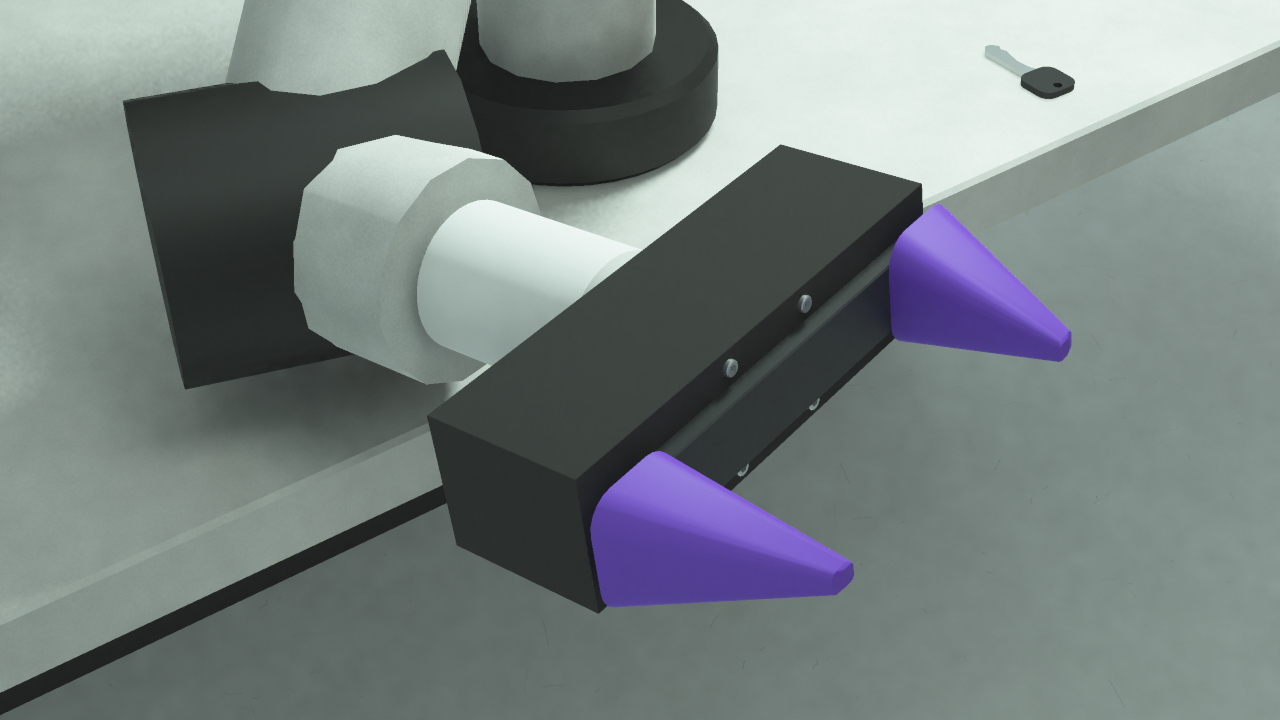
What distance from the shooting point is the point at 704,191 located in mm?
746

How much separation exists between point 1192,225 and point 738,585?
5.808 ft

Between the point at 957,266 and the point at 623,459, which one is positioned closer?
the point at 623,459

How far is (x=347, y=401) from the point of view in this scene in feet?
2.116

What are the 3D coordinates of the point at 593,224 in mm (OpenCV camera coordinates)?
(-18, -53, 729)

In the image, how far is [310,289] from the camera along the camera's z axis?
570 millimetres

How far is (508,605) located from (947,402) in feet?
1.651

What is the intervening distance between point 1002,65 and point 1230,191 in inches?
56.53

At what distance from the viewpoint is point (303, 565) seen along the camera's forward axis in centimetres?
168.1

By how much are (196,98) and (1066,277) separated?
1564mm

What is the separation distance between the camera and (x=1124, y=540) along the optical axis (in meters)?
1.708

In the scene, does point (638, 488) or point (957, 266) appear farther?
point (957, 266)

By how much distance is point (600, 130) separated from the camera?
731 millimetres

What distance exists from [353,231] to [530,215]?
53mm

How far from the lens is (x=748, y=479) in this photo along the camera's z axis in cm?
177.7

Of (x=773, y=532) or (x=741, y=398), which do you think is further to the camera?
(x=741, y=398)

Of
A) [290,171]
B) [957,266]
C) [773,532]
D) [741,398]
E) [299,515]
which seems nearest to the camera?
[773,532]

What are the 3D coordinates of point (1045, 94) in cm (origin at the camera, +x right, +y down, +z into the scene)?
(17.3, -11.3, 80.0)

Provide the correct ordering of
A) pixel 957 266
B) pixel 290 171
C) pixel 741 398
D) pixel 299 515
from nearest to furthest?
pixel 741 398, pixel 957 266, pixel 290 171, pixel 299 515

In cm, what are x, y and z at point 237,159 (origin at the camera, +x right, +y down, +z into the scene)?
(-12.2, -6.1, 56.8)

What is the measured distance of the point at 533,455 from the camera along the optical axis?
462 mm

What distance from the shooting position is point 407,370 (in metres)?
0.569

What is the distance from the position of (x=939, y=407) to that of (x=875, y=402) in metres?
0.063
